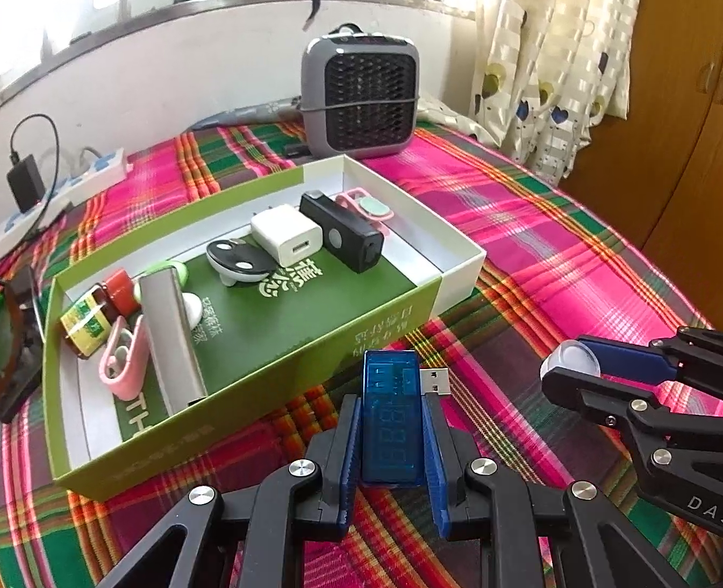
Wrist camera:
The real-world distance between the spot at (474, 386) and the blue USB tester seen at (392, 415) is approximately 6.2 cm.
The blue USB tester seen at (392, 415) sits 11.0 cm from the camera.
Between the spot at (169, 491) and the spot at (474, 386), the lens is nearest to the spot at (169, 491).
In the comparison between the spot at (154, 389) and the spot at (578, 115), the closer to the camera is the spot at (154, 389).
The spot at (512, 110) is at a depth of 48.1 cm.
